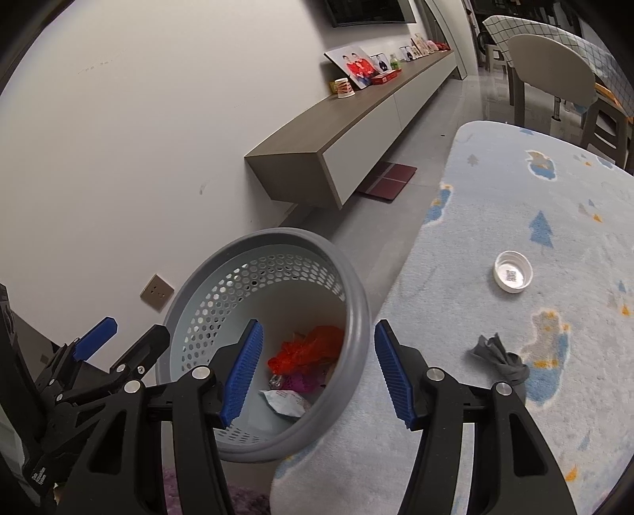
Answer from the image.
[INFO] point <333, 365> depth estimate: 0.391 m
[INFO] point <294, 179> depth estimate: 0.692 m
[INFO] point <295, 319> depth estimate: 0.420 m
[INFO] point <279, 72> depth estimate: 0.680 m
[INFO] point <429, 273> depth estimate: 0.210 m
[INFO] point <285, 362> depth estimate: 0.375 m
